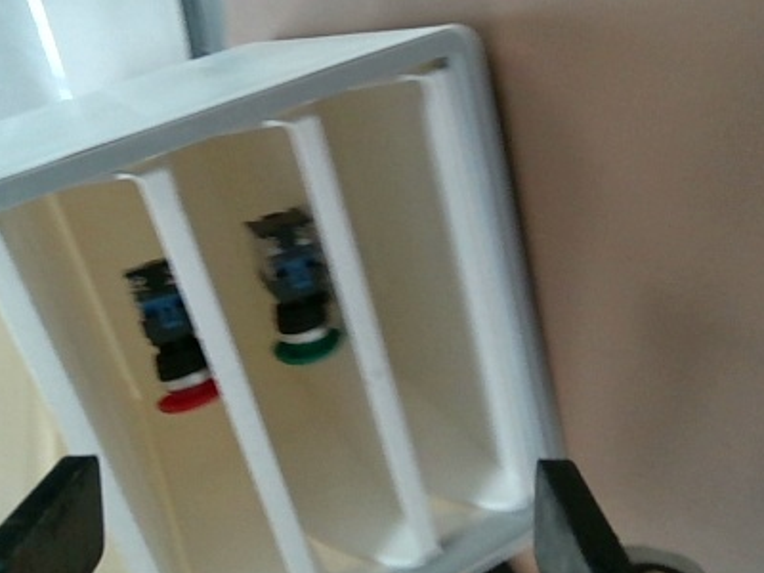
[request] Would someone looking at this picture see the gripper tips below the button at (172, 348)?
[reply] yes
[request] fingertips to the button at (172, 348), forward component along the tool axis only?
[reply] 0.213 m
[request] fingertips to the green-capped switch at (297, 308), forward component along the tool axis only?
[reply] 0.227 m
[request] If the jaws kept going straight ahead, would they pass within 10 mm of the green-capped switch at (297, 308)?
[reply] no
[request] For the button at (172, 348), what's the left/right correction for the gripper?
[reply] left 0.088 m
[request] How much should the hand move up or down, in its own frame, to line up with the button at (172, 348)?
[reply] down 0.022 m
